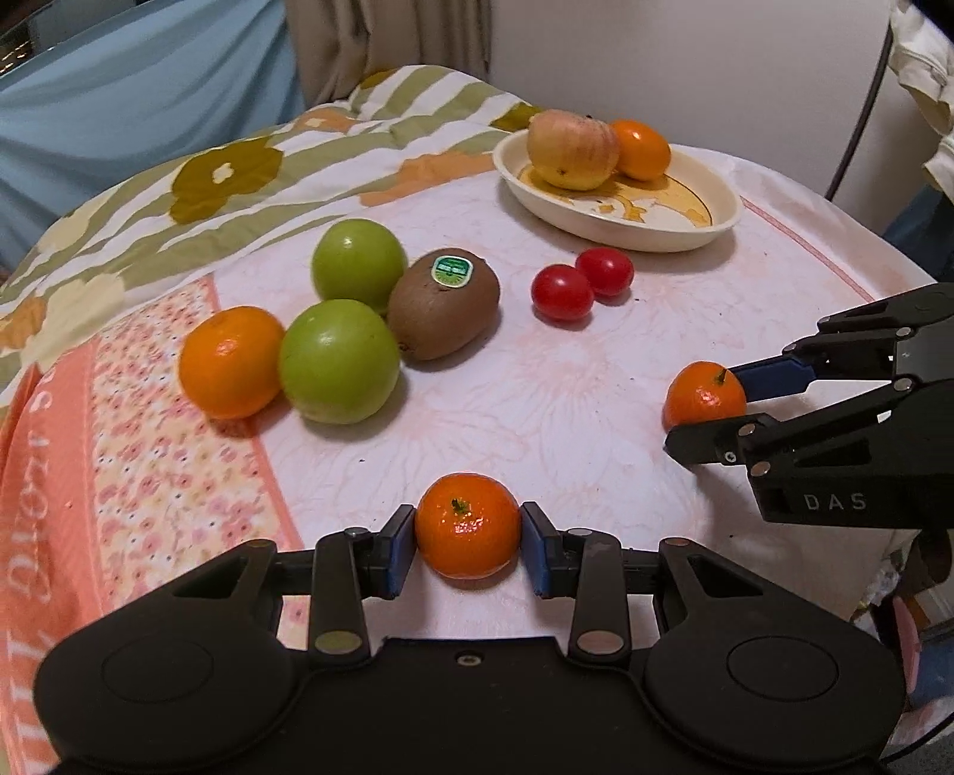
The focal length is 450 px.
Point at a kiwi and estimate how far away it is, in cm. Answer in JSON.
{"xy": [432, 318], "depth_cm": 19.9}
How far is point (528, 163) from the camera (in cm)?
33.1
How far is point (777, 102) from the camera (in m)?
0.577
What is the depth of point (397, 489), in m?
0.180
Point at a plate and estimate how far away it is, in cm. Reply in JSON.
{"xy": [680, 211], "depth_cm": 30.3}
